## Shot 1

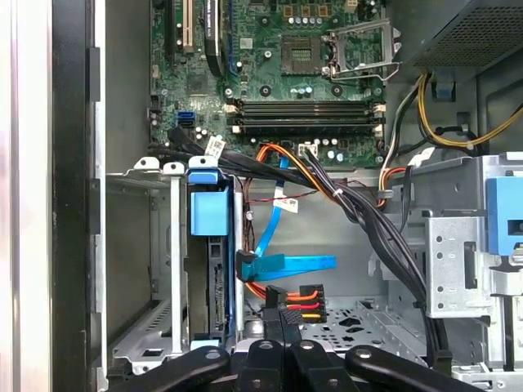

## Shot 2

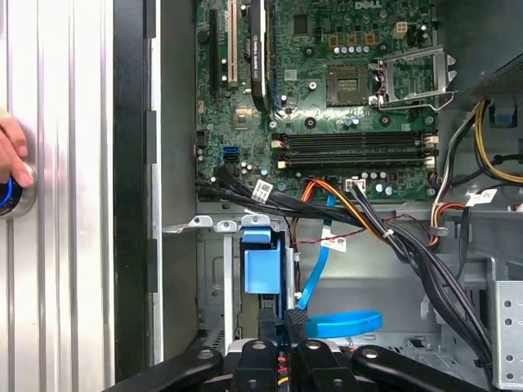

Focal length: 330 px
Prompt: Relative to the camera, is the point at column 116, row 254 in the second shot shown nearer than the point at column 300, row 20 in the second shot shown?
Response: yep

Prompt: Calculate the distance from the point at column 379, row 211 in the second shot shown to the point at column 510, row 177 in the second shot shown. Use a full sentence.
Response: The distance of the point at column 379, row 211 in the second shot shown from the point at column 510, row 177 in the second shot shown is about 11.4 cm.

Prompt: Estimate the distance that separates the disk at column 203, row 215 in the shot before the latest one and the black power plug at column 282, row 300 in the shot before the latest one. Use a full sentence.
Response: distance from the disk at column 203, row 215 in the shot before the latest one to the black power plug at column 282, row 300 in the shot before the latest one is roughly 6.7 cm

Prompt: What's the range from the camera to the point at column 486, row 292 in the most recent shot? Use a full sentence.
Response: The point at column 486, row 292 in the most recent shot has a depth from the camera of 31.7 cm.

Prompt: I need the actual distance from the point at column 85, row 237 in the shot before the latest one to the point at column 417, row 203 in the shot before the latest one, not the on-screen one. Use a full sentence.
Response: The 3D distance between the point at column 85, row 237 in the shot before the latest one and the point at column 417, row 203 in the shot before the latest one comes to 25.1 cm.

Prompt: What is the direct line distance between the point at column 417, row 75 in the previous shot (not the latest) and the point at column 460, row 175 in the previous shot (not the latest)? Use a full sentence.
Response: From the point at column 417, row 75 in the previous shot (not the latest) to the point at column 460, row 175 in the previous shot (not the latest) it is 16.6 cm.

